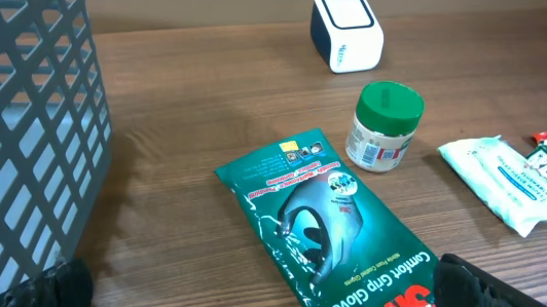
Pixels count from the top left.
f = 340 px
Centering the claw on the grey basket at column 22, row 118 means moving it 14.1 centimeters to the left and 0.7 centimeters up.
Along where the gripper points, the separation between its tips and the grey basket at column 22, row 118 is 11.1 centimeters.
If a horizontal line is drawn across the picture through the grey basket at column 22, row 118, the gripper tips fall below it.
